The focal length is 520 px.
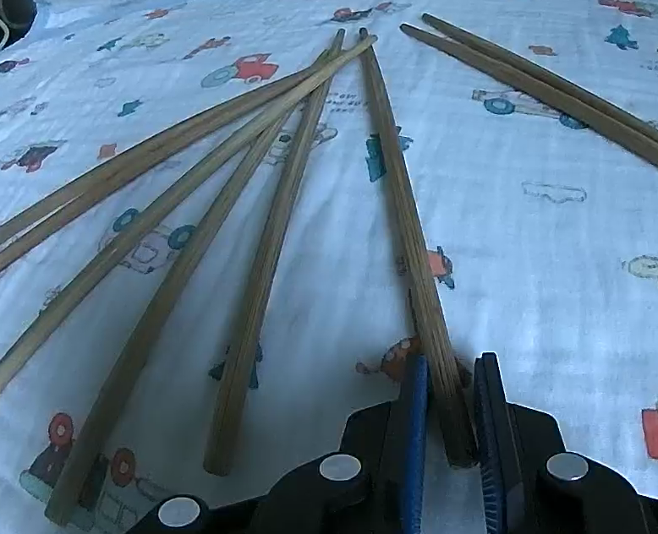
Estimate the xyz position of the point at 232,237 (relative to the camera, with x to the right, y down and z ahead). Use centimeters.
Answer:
(-3.4, -1.0, 18.1)

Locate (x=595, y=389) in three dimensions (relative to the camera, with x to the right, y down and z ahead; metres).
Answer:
(0.065, 0.032, 0.114)

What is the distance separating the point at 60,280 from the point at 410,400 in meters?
0.156

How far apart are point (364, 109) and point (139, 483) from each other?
0.557 feet

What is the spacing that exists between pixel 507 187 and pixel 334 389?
91 millimetres

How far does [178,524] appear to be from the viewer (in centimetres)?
7.2

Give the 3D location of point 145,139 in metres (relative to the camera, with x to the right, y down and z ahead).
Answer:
(-0.095, -0.061, 0.246)

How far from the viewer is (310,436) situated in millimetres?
126

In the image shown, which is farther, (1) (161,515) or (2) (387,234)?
(2) (387,234)

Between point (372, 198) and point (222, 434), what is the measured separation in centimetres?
9.3

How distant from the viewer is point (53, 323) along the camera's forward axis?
0.174 metres

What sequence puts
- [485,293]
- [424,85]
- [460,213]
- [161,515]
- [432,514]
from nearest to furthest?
[161,515], [432,514], [485,293], [460,213], [424,85]

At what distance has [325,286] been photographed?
15.7cm

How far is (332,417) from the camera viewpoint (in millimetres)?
128

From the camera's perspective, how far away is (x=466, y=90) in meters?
0.214

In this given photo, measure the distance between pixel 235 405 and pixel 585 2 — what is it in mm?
304

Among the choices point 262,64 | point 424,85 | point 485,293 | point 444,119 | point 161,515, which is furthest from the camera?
point 262,64

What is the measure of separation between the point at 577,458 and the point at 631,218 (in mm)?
104

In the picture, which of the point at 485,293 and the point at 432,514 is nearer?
the point at 432,514

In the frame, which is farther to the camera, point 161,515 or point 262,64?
point 262,64

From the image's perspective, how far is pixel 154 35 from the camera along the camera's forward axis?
0.365m

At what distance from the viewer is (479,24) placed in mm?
263

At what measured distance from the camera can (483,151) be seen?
0.184m
